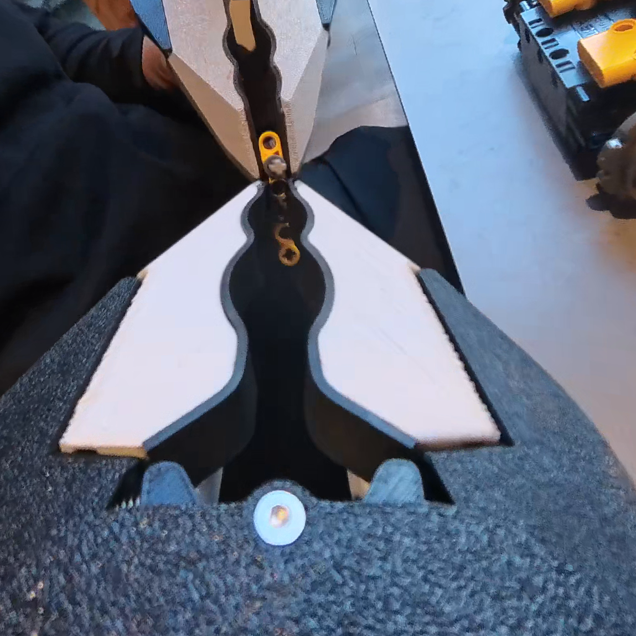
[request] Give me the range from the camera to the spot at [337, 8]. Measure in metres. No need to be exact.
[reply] 0.32
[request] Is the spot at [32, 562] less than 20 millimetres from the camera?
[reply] no
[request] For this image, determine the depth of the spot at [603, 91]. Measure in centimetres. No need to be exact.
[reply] 14
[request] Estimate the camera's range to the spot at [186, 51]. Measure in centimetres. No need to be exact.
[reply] 15
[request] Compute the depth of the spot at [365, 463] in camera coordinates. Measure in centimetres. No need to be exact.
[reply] 8
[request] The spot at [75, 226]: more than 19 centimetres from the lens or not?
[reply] no
